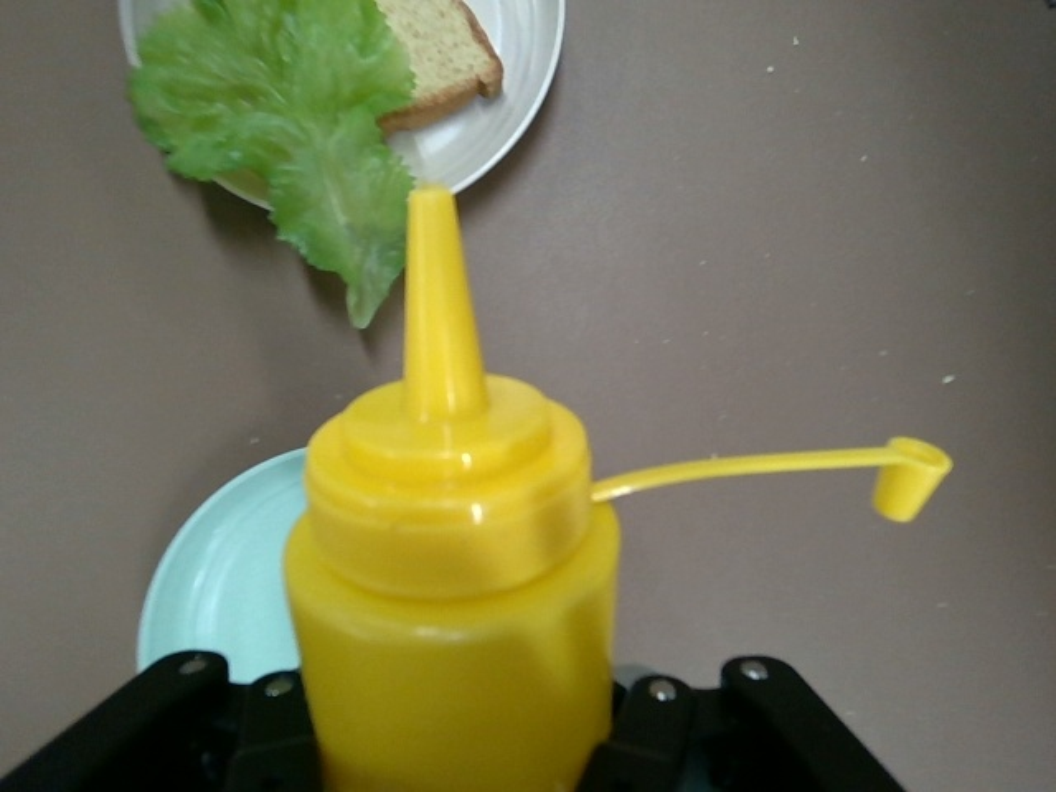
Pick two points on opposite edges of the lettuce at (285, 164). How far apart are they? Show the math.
Real size ≈ 10.1 cm
Opposite edges: (167, 164), (403, 164)
Size in the image = 403 - 167 = 236 px
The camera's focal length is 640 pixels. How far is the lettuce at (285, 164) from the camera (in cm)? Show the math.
Depth = focal length · real size / size in the image = 640 · 10.1 / 236 = 27.4 cm
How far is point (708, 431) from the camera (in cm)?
31.9
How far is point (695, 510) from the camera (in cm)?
31.9
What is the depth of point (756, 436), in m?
0.32
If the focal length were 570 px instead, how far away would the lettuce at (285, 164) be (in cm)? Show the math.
Depth = focal length · real size / size in the image = 570 · 10.1 / 236 = 24.4 cm
